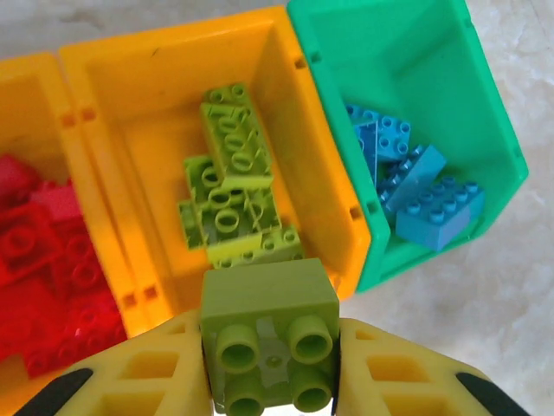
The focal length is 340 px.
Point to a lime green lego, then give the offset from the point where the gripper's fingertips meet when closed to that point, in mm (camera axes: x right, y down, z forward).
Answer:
(268,302), offset (-1, -13, -15)

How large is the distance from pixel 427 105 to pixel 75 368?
0.869 feet

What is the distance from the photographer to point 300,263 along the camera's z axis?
0.312ft

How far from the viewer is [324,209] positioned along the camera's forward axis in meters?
0.208

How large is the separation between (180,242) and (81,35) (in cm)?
16.0

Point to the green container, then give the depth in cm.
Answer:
[485,130], 22.1 cm

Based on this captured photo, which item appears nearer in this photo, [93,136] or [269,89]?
[93,136]

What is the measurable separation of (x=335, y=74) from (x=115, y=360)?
262mm

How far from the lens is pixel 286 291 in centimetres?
8.3

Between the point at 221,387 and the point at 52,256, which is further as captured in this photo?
the point at 52,256

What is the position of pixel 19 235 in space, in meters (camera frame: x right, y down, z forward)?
(-0.131, 0.013, 0.175)

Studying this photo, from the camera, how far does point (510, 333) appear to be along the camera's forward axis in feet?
0.976

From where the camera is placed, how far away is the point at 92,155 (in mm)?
159

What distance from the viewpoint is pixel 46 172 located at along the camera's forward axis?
220mm

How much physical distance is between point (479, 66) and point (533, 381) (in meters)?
0.276

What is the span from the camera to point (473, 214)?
234 millimetres

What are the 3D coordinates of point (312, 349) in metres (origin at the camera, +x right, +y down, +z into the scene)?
(0.009, 0.032, 0.079)

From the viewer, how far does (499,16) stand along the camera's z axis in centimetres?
32.8

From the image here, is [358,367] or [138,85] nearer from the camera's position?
[358,367]
